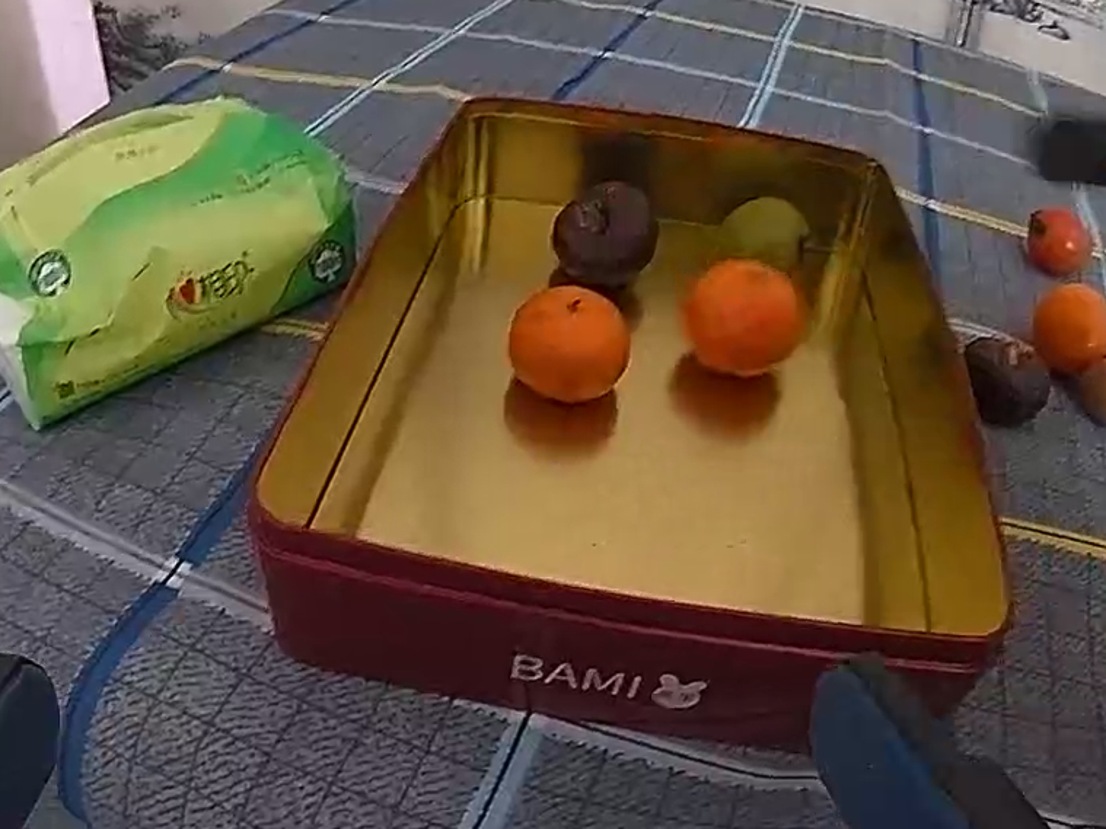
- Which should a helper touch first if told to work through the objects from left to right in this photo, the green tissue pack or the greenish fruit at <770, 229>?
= the green tissue pack
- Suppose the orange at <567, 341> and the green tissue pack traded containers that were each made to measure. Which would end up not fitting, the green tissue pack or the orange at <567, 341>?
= the green tissue pack
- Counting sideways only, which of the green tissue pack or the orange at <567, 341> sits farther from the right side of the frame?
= the green tissue pack
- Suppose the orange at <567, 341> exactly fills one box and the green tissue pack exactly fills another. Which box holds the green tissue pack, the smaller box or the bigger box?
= the bigger box
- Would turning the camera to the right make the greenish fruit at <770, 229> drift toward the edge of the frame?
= no
